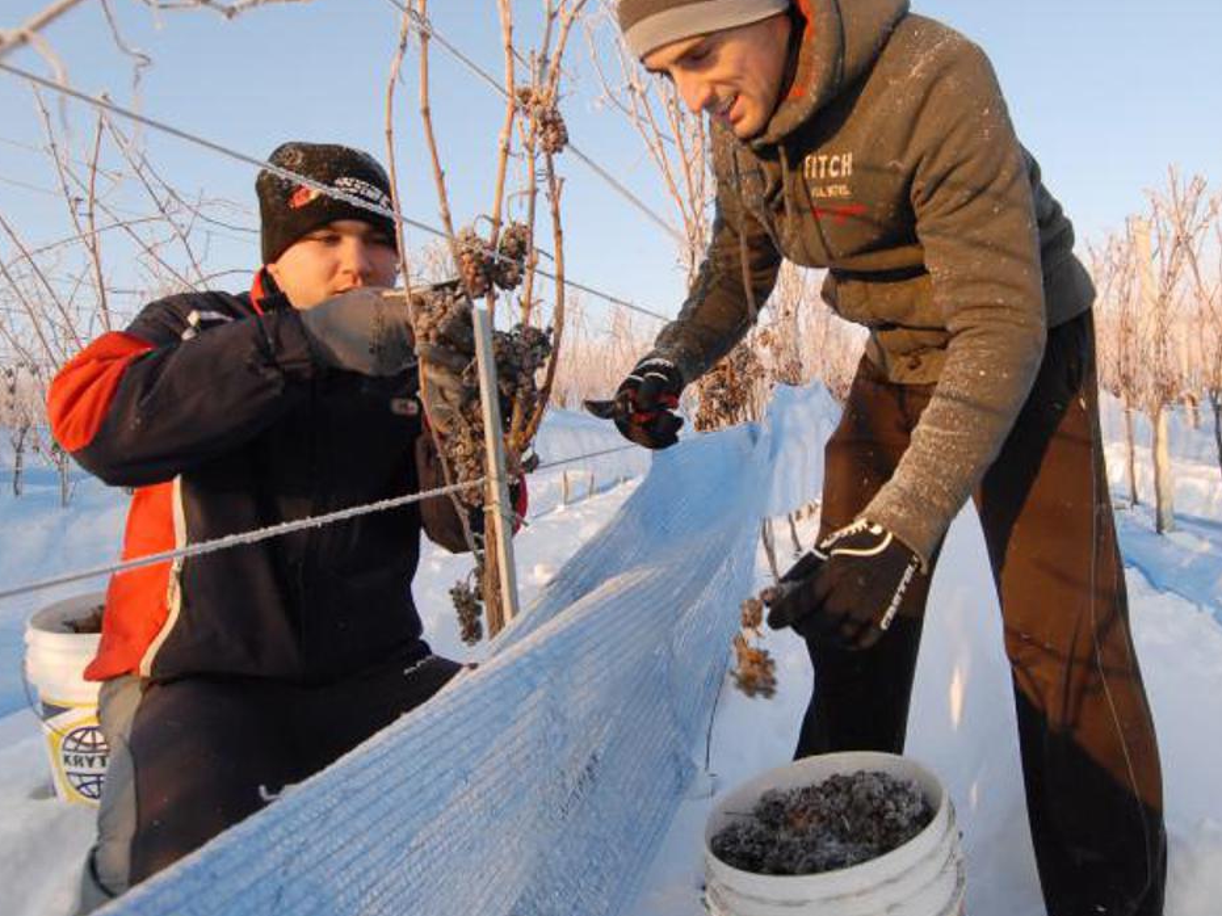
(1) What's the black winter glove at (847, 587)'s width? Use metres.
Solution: 0.136 m
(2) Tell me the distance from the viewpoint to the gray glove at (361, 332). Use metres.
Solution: 1.560 m
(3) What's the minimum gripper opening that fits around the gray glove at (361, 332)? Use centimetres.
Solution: 11.7 cm
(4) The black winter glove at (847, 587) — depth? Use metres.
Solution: 1.316 m
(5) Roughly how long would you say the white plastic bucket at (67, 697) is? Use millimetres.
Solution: 374 mm
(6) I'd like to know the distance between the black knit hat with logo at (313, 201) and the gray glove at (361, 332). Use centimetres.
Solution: 39.8 cm
